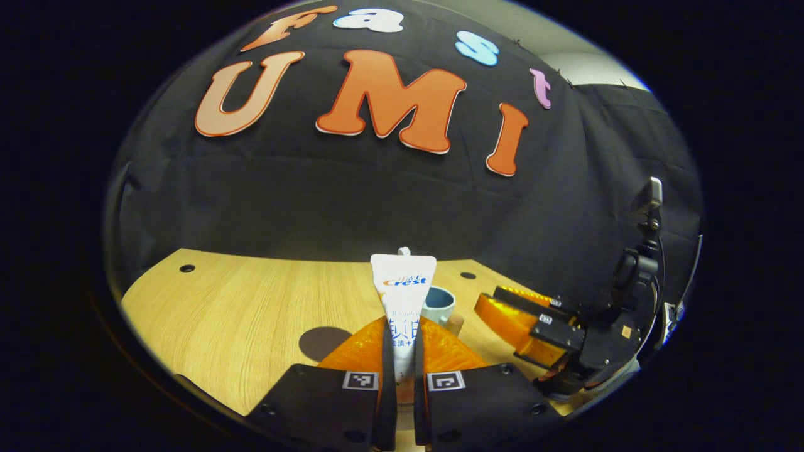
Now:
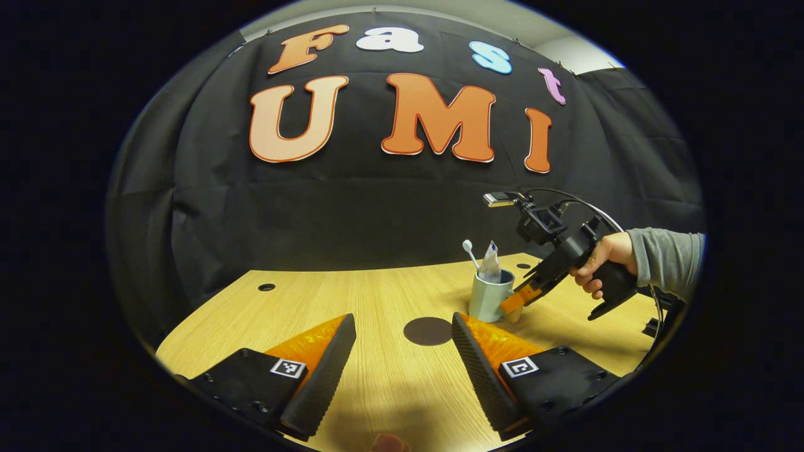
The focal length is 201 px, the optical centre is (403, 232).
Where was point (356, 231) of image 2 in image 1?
[277, 217]
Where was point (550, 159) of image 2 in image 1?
[518, 162]
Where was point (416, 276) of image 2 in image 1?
[337, 275]
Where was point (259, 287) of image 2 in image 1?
[180, 268]
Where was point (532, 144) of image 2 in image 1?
[499, 142]
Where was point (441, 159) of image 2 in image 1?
[386, 145]
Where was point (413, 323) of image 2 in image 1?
[313, 332]
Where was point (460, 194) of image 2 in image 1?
[401, 186]
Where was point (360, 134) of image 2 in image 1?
[298, 110]
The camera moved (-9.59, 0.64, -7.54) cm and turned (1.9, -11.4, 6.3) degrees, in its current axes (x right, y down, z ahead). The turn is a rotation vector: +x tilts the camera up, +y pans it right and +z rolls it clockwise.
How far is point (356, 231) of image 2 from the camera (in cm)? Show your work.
In image 1: (277, 217)
Lens distortion: too large to triangulate
Estimated depth: about 58.6 cm
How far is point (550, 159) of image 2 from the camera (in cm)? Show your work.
In image 1: (518, 162)
Lens distortion: too large to triangulate
Estimated depth: about 62.8 cm
